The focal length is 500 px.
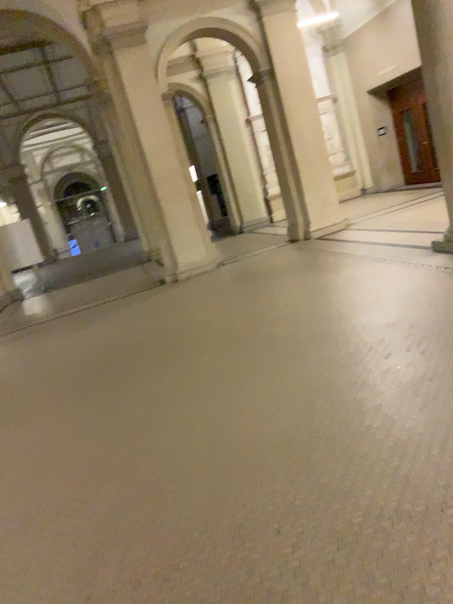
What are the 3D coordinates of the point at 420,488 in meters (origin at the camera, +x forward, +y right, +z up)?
(2.10, 0.81, -0.81)

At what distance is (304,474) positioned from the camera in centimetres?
241

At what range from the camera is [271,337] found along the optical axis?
4.53 meters

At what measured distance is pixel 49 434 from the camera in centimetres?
379

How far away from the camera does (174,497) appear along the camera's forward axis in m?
2.52

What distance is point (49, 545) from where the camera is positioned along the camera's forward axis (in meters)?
2.43

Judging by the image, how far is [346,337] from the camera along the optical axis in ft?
13.3

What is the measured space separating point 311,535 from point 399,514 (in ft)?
1.16

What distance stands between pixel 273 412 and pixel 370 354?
940mm

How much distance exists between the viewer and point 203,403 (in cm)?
354

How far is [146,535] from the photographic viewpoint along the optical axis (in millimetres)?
2295

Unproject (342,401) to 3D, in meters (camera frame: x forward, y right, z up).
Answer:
(3.03, 0.70, -0.64)

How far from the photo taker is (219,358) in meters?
4.35

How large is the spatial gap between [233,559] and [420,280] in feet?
11.9

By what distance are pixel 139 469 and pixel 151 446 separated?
0.25 metres

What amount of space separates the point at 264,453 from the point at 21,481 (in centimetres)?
161

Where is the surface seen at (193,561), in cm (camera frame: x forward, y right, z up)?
(204, -13, -108)
